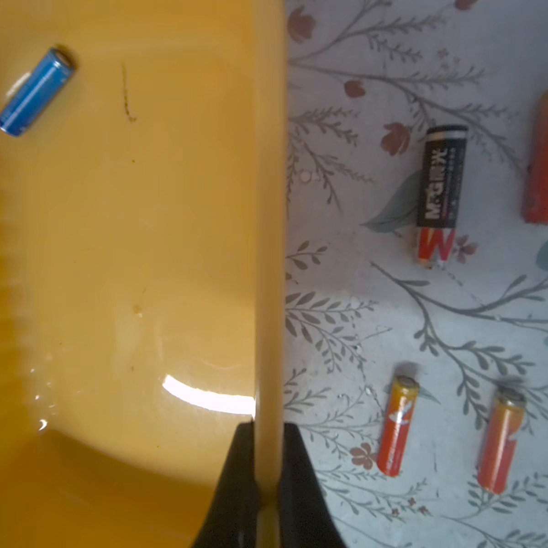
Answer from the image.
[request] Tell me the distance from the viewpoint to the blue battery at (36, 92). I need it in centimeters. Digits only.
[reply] 13.5
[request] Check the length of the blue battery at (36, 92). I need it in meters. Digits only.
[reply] 0.045
